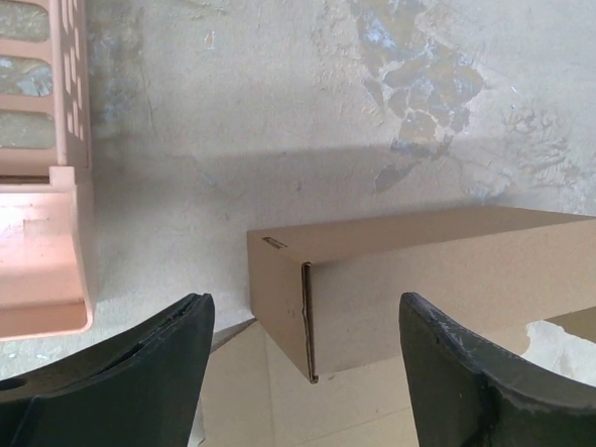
Operator: depth of the spot at pixel 398,225 relative to the spot at pixel 368,319, how much more
I need it in cm.
Robot: About 7 cm further away.
Operator: What depth would a depth sensor at the camera report for the spot at pixel 453,432? I need it in cm.
Robot: Looks like 9 cm.
Operator: does the spot at pixel 186,144 exceed 10 cm in distance from the camera
Reply YES or NO.
Robot: YES
Operator: Guess how far the spot at pixel 121,17 is from the lens. I need it in cm.
Robot: It's about 22 cm away.
Operator: Using depth, how far is the spot at pixel 186,144 from the spot at pixel 398,225? I need it in cm.
Robot: They're about 12 cm apart.
Operator: the depth at the spot at pixel 399,228? I need it in cm.
Robot: About 23 cm.
Operator: How much distance lies between the spot at pixel 368,319 and the spot at pixel 399,228, point to point? I need it in cm.
Robot: Just about 7 cm.
